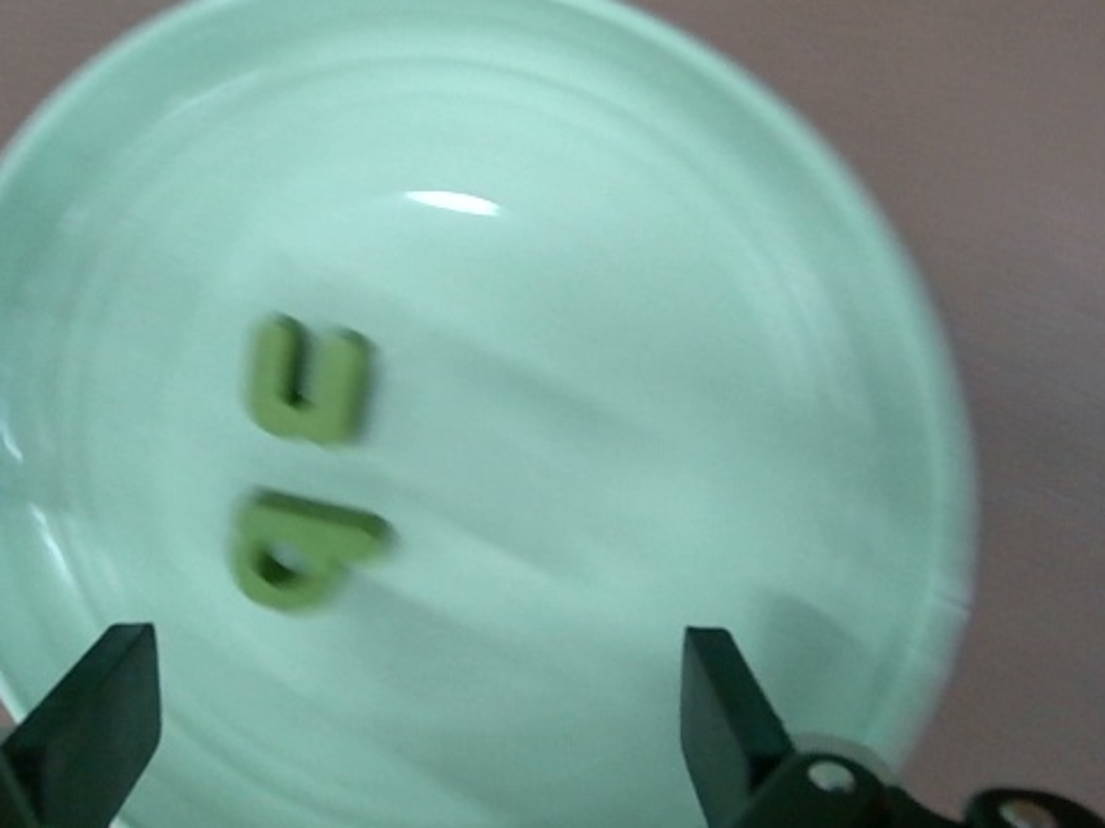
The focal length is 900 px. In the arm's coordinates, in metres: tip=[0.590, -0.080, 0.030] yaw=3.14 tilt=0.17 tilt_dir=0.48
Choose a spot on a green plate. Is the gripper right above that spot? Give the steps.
Green plate: at (769, 307)
Going straight down, the gripper lands at: (449, 601)
Error right in the image ≈ 0.064 m
Error up in the image ≈ 0.065 m
Image right, in the arm's axes = (cos(yaw), sin(yaw)) = (cos(3.14), sin(3.14)) = (-1.000, 0.002)
Image up, in the arm's axes = (-sin(yaw), cos(yaw)) = (-0.002, -1.000)
Move = error right * image right + error up * image up = 0.064 * (-1.000, 0.002) + 0.065 * (-0.002, -1.000) = (-0.064, -0.065) m
New position = tip + move = (0.590, -0.080) + (-0.064, -0.065) = (0.526, -0.145) m
Distance to move = sqrt((-0.064)^2 + (-0.065)^2) = 0.091 m
Lined up (within 0.02 m)? 0.091 >= 0.02, so no
